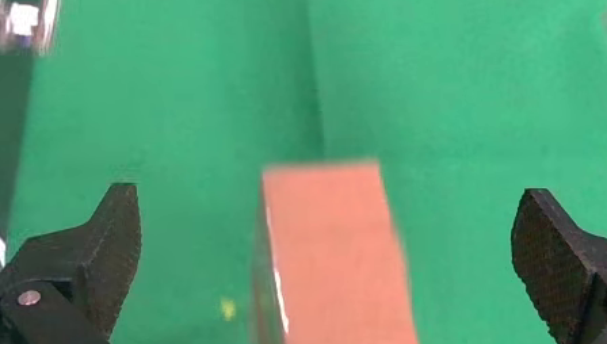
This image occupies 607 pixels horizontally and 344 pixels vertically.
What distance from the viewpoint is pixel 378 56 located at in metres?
0.603

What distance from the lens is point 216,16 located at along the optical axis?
612 millimetres

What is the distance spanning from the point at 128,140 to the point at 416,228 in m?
0.274

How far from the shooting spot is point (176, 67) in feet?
1.910

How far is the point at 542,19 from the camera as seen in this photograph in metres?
0.640

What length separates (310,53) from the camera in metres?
0.598

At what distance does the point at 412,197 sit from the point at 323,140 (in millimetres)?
97

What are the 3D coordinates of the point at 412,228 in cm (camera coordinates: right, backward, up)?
(9.5, -51.7, -4.9)

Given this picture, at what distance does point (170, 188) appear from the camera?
522 mm

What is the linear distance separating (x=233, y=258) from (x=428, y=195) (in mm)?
182

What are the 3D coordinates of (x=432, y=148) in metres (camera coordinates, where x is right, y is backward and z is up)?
(0.121, -0.556, 0.022)

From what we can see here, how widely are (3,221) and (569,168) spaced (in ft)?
1.691

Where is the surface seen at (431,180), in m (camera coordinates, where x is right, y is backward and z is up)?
(0.116, -0.540, -0.008)

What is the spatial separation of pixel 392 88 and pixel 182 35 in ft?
0.718

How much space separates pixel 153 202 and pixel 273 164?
110mm

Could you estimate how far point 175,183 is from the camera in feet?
1.718

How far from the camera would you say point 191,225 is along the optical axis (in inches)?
19.89

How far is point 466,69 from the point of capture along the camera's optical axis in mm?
603
